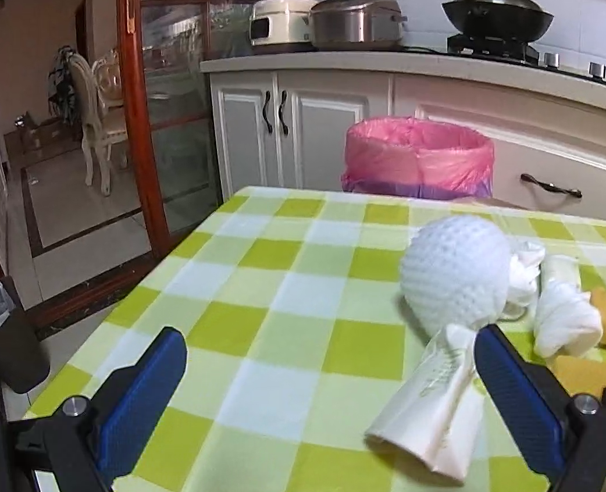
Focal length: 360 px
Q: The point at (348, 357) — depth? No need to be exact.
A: 25 cm
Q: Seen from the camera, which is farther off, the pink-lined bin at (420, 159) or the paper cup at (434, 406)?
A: the pink-lined bin
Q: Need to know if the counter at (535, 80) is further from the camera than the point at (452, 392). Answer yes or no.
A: yes
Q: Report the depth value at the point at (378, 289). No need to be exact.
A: 31 cm
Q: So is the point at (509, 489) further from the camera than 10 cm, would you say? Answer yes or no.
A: yes
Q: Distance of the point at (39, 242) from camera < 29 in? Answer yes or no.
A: no
